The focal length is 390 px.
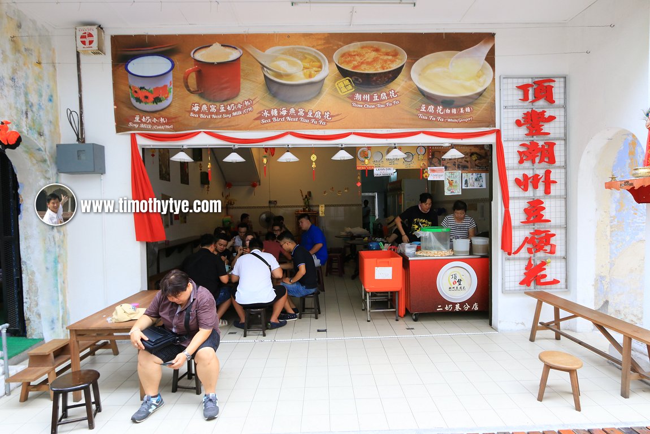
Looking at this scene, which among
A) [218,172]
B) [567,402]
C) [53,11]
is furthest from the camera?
[218,172]

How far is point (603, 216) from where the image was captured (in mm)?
5043

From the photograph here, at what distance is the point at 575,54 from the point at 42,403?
22.9ft

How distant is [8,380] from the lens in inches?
135

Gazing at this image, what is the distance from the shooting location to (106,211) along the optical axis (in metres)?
4.94

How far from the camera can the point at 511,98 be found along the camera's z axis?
16.4 feet

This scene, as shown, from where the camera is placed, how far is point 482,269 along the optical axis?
5496mm

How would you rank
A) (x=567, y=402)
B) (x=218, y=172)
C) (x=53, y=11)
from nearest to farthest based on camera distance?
(x=567, y=402) → (x=53, y=11) → (x=218, y=172)

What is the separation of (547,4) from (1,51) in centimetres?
606

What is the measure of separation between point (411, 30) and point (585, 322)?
4.39m

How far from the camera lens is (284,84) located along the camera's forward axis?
495 cm

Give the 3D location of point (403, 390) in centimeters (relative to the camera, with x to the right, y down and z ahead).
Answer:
(72, 158, 353)

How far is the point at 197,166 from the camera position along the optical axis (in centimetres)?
918

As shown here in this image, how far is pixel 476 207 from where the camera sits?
26.8ft

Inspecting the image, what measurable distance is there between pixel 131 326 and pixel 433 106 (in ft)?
13.8

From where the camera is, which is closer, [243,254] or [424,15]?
[424,15]

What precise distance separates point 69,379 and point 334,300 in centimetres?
454

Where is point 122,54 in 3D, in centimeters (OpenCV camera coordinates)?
(-256, -205, 487)

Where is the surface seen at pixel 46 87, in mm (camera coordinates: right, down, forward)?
(-3380, -1568, 4672)

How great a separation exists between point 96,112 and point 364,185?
8.68 metres

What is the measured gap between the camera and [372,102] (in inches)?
196

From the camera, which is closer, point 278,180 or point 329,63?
point 329,63

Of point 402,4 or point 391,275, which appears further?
point 391,275
